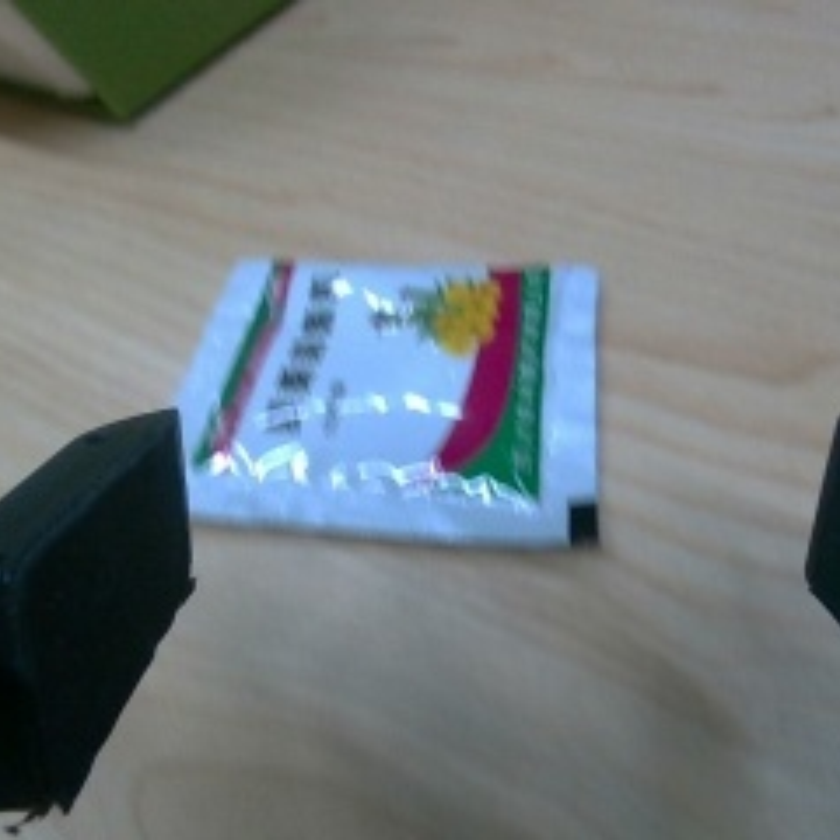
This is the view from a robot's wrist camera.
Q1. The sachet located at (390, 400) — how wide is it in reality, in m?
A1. 0.083

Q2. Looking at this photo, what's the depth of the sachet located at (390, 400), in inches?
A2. 5.8

